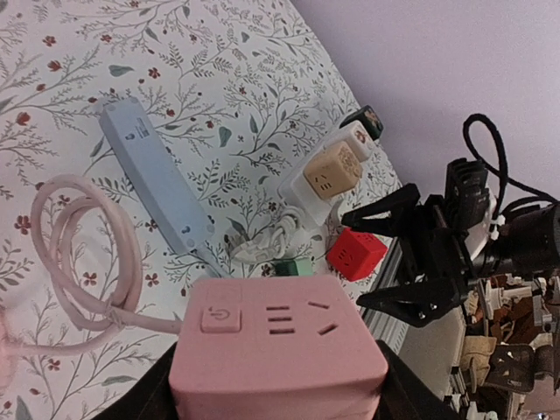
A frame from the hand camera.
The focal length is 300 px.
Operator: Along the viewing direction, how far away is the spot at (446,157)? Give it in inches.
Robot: 27.3
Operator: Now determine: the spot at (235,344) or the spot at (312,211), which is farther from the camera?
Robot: spot at (312,211)
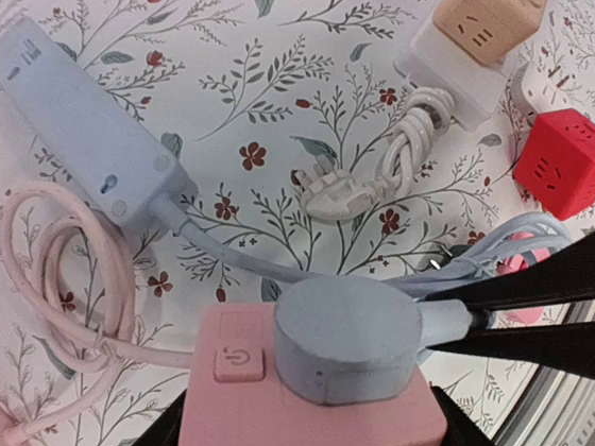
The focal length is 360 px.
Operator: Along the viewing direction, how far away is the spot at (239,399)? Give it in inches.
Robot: 3.0
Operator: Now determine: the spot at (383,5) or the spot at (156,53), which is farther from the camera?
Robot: spot at (383,5)
